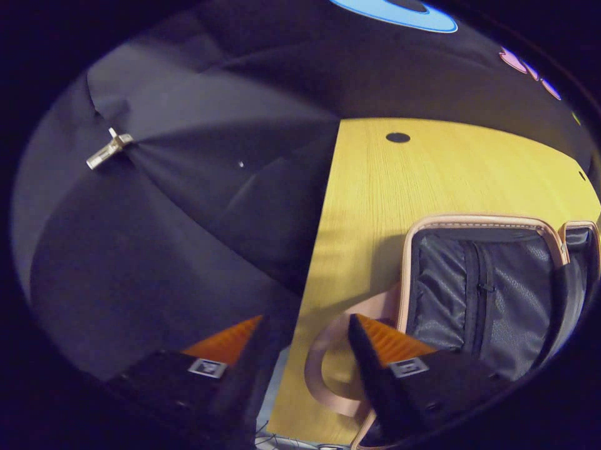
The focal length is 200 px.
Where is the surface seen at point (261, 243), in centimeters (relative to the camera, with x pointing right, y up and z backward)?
(-8.5, -4.6, -43.2)

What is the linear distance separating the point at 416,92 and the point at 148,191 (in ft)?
1.89

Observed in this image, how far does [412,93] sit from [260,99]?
0.33 m

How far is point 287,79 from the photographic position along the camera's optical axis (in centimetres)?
30.6

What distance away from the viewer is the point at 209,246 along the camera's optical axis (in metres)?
0.34

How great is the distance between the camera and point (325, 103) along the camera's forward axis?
379 mm

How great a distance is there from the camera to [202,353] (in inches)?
2.79

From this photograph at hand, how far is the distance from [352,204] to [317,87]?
1.086ft

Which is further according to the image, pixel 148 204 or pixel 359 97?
pixel 359 97

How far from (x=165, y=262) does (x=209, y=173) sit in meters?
0.20

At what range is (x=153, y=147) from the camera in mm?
244

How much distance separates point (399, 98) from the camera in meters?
0.32

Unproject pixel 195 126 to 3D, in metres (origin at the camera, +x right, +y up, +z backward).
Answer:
(-0.188, 0.198, -0.280)

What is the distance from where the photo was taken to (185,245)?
12.07 inches

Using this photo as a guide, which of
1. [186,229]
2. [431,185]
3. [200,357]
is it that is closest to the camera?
[200,357]

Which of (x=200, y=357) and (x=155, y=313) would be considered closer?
(x=200, y=357)

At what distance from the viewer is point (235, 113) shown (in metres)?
0.31

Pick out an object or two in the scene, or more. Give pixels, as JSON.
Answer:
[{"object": "suitcase", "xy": [491, 294]}, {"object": "yellow wooden bench", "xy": [410, 181]}, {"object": "pink carry handle", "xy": [313, 369]}]
